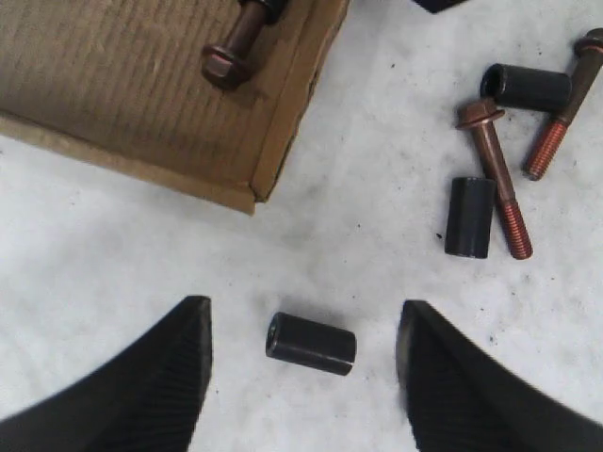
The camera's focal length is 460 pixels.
How far away from the viewer does the cardboard box seen at <113, 93> sit, in centimetres?
17.4 centimetres
How far away from the viewer does pixel <413, 221> sit, in centimetres?
20.1 centimetres
How far away from the viewer does the sleeve seen at <311, 344> sit, in centimetres?
17.7 centimetres
How far away from the viewer does pixel <256, 23> sit, in centimetres?
17.7 centimetres
How far away from the viewer does pixel <378, 224> sit, in centimetres?
19.8 centimetres
How far away from the viewer does pixel <194, 382> sit, in centimetres?
10.2 centimetres
How far does the camera sit from pixel <363, 168>, in centimetres?
19.6 centimetres
Is distance camera to pixel <46, 60> smaller than 30 centimetres? Return a boolean.
true
